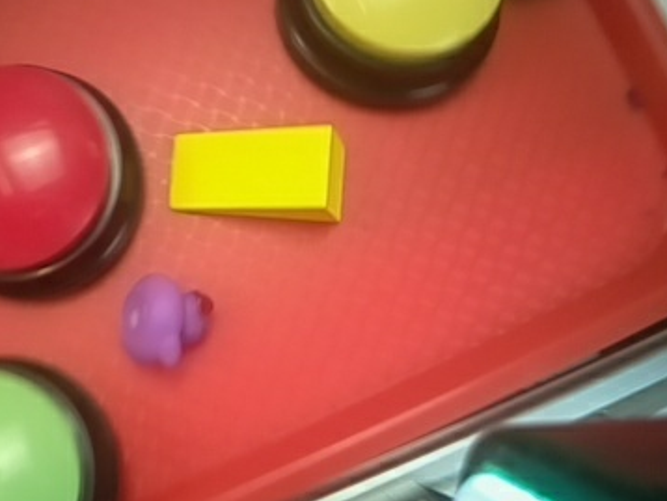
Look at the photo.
What's the distance to the spot at pixel (569, 334) from the camera position? Use centimetres. Roughly is fine. Format: JSON -> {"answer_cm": 24}
Given 30 cm, is the spot at pixel (60, 27) nearer the camera than that? Format: JSON -> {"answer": true}
Estimate the distance between the camera and the spot at pixel (60, 393). Use centimetres. Roughly is fine. Format: JSON -> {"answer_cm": 20}
how far is it the spot at pixel (60, 27) to the spot at pixel (569, 334)
Use centimetres. Roughly is fine. Format: JSON -> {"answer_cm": 23}
How far is the spot at pixel (120, 352) from where the picture was taken? Use centimetres. Roughly is fine. Format: JSON -> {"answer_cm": 22}
In terms of distance from the camera, does the spot at pixel (0, 473) exceed the spot at pixel (129, 349)? Format: JSON -> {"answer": false}
